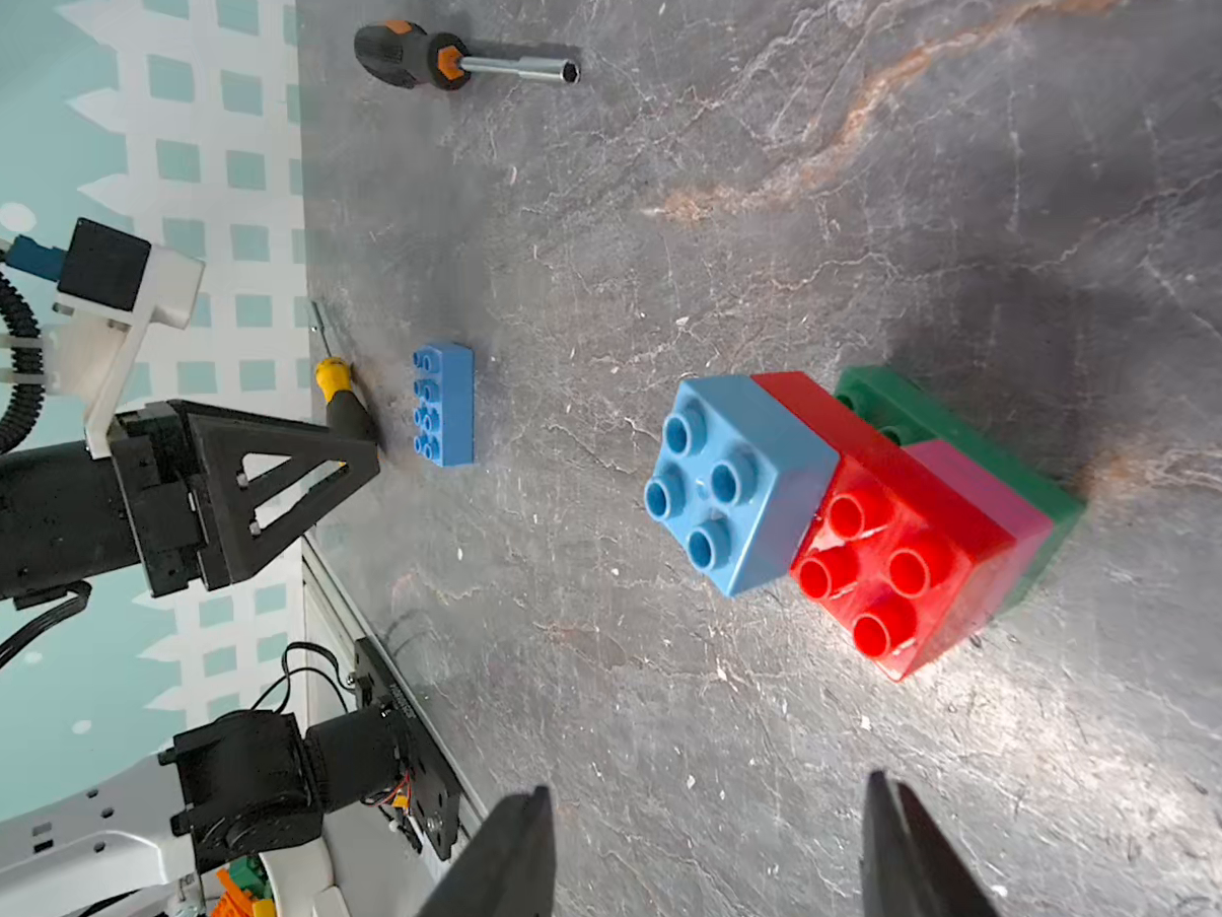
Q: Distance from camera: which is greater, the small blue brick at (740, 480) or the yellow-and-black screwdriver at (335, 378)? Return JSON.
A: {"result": "yellow-and-black screwdriver"}
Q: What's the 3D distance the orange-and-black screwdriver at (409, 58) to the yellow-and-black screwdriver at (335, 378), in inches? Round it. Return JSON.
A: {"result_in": 11}
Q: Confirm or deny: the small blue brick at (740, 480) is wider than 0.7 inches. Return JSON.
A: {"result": true}
